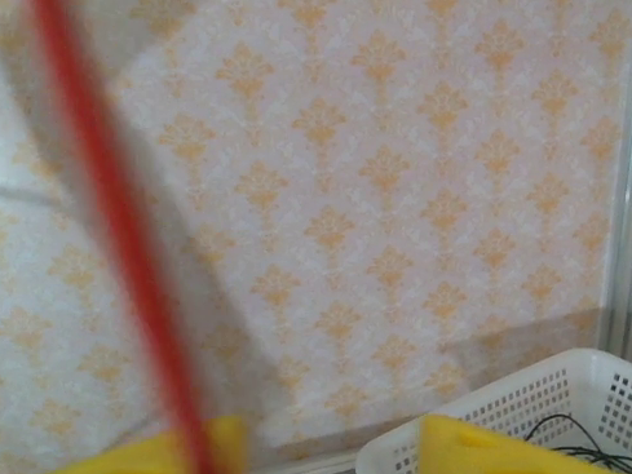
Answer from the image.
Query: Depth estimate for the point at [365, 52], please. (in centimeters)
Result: 53.7 cm from the camera.
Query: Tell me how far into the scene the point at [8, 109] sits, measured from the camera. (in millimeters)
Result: Depth: 492 mm.
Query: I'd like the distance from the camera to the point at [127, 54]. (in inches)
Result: Around 19.6 in.
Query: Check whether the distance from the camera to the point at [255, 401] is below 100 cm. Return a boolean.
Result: true
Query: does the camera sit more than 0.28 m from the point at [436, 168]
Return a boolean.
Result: true
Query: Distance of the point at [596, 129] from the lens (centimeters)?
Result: It's 61.5 cm away.
